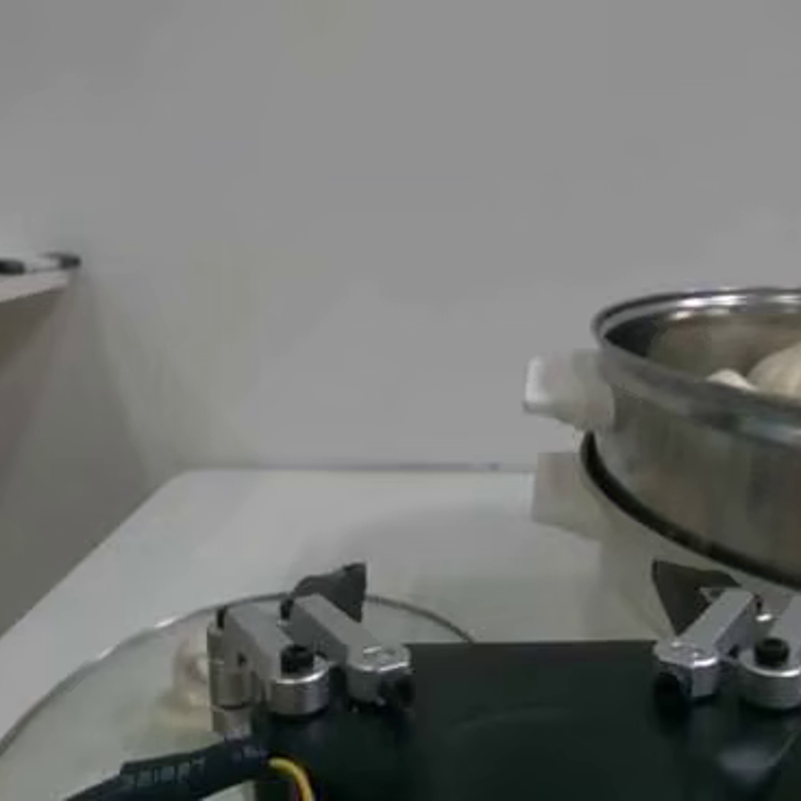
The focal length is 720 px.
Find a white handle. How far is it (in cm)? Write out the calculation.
Pixel: (567, 390)
Endpoints: (525, 390), (610, 390)
Apparent span = 610 - 525 = 85 px
Actual span ~ 4.3 cm
Distance = focal length * actual span / apparent span = 720 * 4.3 / 85 = 36.4 cm
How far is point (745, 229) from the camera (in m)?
0.667
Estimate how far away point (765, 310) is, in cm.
46.8
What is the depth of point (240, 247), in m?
0.690
